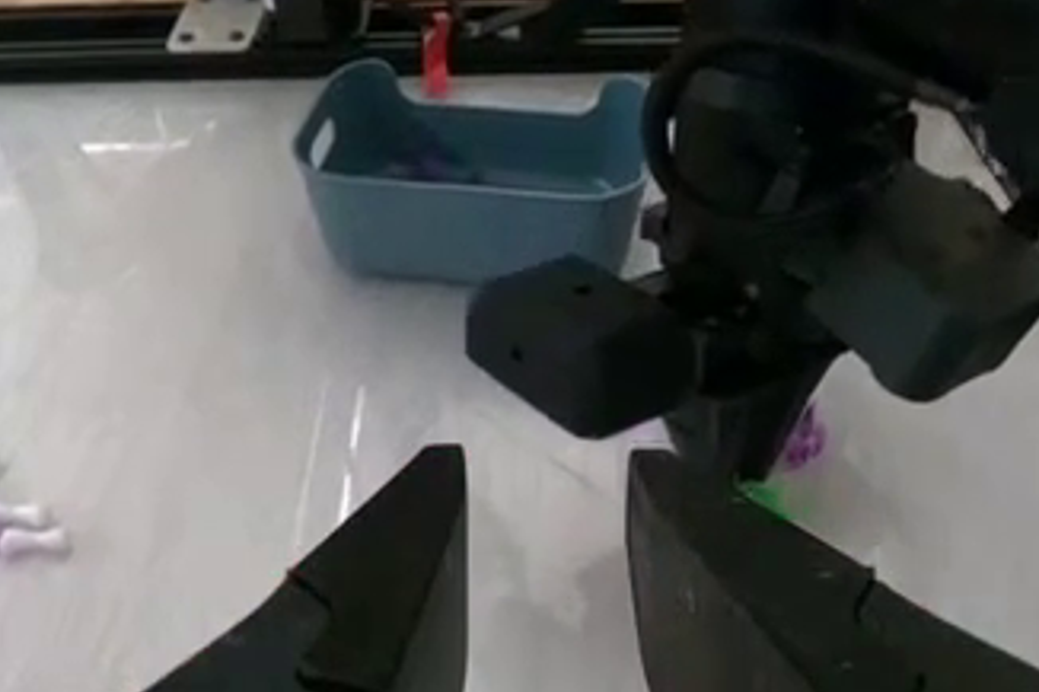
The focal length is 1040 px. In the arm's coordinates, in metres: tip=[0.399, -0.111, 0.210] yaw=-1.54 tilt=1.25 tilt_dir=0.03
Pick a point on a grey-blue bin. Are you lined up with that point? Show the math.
Grey-blue bin: at (463, 192)
Going straight down, the gripper lands: below the picture
Gap right in the picture ≈ -0.007 m
Gap up in the picture ≈ 0.282 m
Picture right, in the arm's axes = (cos(yaw), sin(yaw)) = (cos(-1.54), sin(-1.54)) = (0.031, -1.000)
Picture up, in the arm's axes = (-sin(yaw), cos(yaw)) = (1.000, 0.031)
Move = gap right × picture right + gap up × picture up = -0.007 × (0.031, -1.000) + 0.282 × (1.000, 0.031) = (0.282, 0.016) m
Goal = tip + move = (0.399, -0.111) + (0.282, 0.016) = (0.681, -0.095) m
Distance to move = √(0.282² + 0.016²) = 0.282 m
Lined up (within 0.02 m)? 0.282 ≥ 0.02, so no
